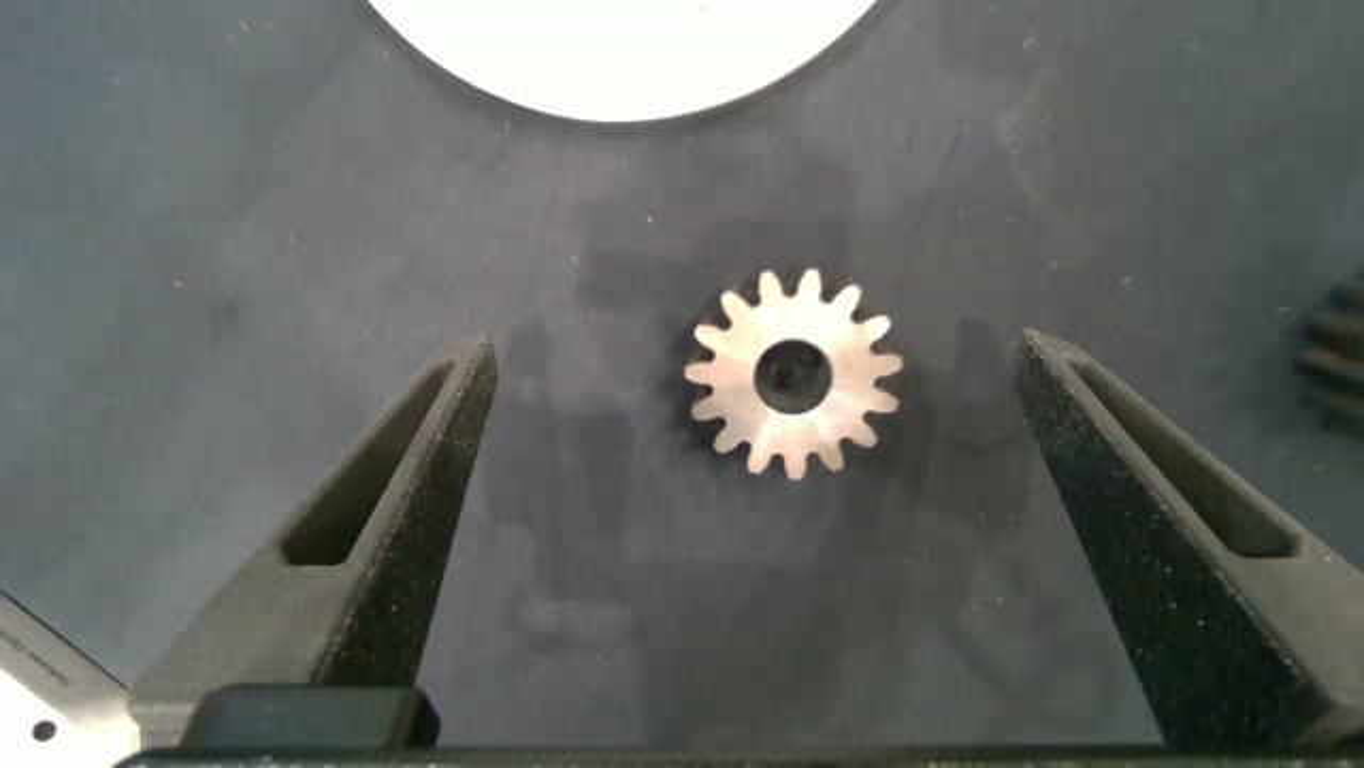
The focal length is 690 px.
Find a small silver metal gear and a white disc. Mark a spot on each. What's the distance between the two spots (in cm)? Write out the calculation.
Small silver metal gear: pixel (798, 323), depth: about 14.8 cm
White disc: pixel (589, 60), depth: about 14.4 cm
Offset in the image plane: about 7.0 cm
Depth offset = 14.8 - 14.4 = 0.4 cm
Total distance = sqrt(offset in the image plane^2 + depth offset^2) = sqrt(7.0^2 + 0.4^2) = 7.0 cm
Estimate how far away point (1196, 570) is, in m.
0.078
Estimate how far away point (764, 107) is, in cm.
14.7
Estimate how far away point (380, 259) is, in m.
0.162
